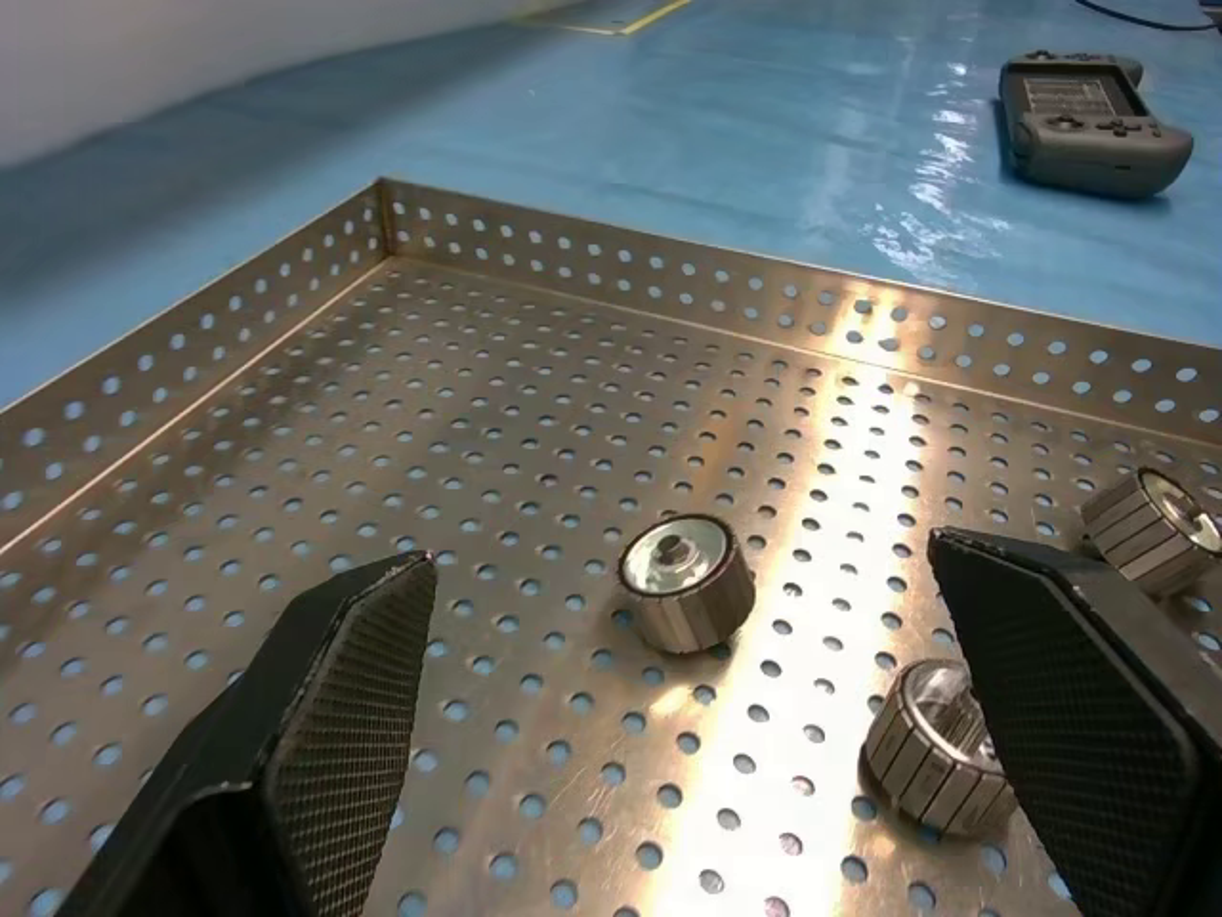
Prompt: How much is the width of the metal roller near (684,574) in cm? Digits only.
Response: 3.2

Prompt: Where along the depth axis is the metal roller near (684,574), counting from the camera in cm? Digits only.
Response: 20.3

